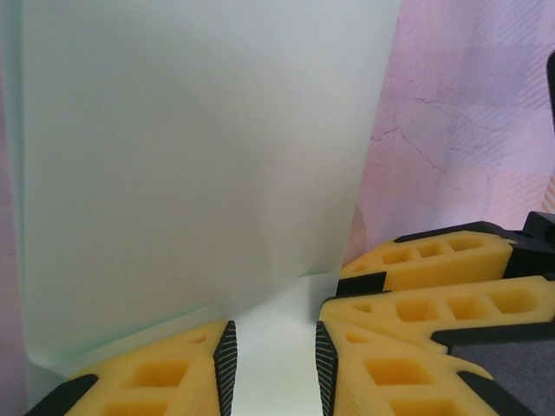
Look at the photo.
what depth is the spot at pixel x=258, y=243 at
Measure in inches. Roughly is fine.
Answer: 4 inches.
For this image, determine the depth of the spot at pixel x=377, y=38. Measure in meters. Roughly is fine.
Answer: 0.10 meters.
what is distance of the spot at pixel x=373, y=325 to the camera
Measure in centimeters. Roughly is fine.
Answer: 9 centimeters.
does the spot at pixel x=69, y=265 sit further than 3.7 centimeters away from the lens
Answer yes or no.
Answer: Yes.
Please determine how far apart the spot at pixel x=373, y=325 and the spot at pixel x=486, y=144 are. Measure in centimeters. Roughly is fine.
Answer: 17 centimeters.
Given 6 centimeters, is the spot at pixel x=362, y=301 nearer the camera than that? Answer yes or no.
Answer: No.
